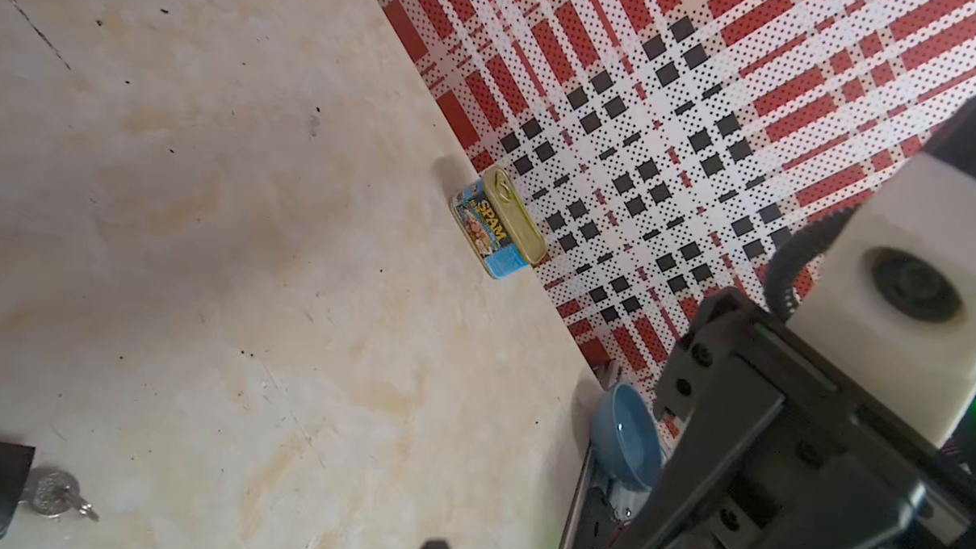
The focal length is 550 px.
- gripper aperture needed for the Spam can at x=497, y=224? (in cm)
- roughly 6.6 cm
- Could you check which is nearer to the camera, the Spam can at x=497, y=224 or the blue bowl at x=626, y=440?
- The Spam can, I think.
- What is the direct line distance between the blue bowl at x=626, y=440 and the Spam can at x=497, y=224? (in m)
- About 0.279 m, straight-line.
